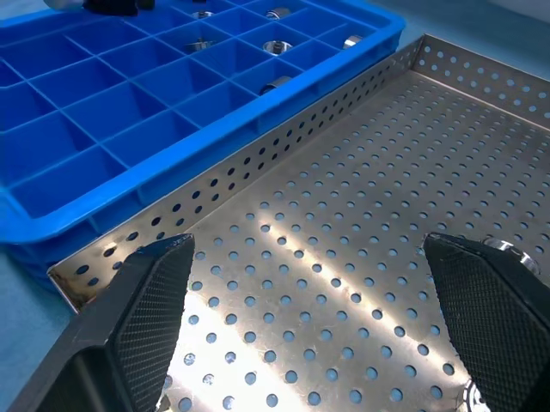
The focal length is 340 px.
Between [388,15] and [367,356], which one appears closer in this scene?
[367,356]

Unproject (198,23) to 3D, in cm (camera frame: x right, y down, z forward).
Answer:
(-7.5, -19.4, 35.8)

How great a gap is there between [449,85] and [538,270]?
0.23 meters

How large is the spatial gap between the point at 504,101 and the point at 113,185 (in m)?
0.39

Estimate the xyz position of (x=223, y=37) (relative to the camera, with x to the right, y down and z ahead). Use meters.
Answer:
(-0.047, -0.176, 0.351)

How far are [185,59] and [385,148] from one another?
20.1 centimetres

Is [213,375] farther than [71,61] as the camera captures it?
No

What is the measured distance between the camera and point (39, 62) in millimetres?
315

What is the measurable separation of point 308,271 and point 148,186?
11.6 centimetres

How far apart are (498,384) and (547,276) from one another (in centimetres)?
22.5

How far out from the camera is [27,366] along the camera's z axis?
0.18 metres

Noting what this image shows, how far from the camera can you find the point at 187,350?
0.19m

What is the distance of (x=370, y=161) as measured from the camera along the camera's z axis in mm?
301

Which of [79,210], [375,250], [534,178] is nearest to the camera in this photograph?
[79,210]

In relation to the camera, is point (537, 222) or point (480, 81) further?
point (480, 81)

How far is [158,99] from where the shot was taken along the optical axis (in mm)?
267

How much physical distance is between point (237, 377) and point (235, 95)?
21.7 cm

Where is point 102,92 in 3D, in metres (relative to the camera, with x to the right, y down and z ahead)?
(-0.132, -0.090, 0.268)

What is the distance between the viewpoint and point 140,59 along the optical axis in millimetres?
333

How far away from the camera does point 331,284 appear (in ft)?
0.74

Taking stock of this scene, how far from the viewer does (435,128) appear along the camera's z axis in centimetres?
33.5

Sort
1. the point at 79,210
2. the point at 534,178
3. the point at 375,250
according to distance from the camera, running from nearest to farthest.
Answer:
the point at 79,210 < the point at 375,250 < the point at 534,178

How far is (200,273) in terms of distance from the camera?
0.22 metres
